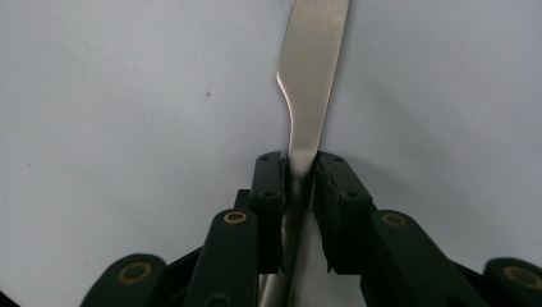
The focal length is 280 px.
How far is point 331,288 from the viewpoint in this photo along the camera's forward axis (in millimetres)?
106

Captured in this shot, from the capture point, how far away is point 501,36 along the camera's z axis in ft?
0.32

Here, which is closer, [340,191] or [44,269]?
[340,191]

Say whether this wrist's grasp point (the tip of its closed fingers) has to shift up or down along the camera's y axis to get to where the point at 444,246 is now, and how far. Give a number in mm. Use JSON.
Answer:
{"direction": "down", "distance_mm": 29}

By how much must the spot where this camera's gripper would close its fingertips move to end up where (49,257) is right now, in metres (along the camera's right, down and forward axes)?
(-0.100, 0.037, 0.002)

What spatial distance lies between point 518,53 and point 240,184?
11.0 cm

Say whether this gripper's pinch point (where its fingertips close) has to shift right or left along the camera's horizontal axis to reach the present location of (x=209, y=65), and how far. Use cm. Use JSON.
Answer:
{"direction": "left", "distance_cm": 3.2}

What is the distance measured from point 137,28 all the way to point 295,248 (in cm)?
9.7

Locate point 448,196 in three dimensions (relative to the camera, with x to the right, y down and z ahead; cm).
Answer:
(6.7, 1.6, 10.4)

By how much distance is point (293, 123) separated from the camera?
3.51 inches

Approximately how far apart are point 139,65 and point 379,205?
105mm

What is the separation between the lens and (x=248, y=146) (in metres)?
0.10

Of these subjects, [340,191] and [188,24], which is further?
[188,24]

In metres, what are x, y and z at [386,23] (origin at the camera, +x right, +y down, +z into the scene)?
(0.041, -0.046, 0.099)

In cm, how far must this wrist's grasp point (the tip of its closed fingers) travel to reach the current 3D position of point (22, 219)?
11.2

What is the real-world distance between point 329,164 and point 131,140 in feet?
0.25

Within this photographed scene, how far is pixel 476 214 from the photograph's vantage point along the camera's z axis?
104mm

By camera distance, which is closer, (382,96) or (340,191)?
(340,191)

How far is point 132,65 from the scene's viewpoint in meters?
0.10

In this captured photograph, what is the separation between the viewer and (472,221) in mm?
105

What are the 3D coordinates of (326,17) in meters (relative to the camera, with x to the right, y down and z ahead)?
(0.017, -0.041, 0.083)

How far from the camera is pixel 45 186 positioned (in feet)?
0.36

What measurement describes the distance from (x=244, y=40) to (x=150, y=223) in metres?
0.08

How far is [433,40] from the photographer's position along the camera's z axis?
0.10 meters

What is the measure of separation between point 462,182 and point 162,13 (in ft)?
0.42
